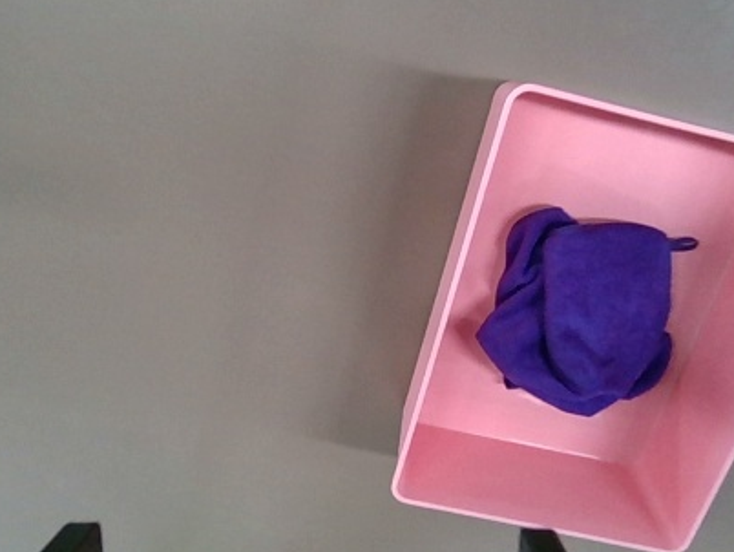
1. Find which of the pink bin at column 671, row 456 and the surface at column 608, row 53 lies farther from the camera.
The pink bin at column 671, row 456
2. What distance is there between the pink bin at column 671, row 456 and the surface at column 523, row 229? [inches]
Around 9.3 in
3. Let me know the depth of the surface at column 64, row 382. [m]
Around 0.627 m
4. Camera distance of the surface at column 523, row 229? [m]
Around 0.550 m
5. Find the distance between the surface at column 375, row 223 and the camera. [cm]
Around 56.3 cm
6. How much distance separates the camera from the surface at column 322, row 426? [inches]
Around 25.1 in
